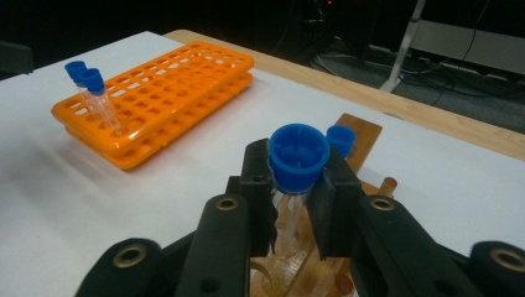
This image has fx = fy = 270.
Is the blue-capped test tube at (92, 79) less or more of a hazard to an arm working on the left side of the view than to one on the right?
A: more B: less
A: more

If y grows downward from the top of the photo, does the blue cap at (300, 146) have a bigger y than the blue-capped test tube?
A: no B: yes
B: yes

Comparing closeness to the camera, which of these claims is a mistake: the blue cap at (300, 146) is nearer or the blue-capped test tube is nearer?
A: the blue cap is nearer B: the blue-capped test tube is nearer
B: the blue-capped test tube is nearer

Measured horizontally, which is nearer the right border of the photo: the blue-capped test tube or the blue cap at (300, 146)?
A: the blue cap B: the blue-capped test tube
A: the blue cap

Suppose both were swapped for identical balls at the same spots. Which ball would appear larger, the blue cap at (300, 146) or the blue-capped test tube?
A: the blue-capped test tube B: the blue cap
B: the blue cap

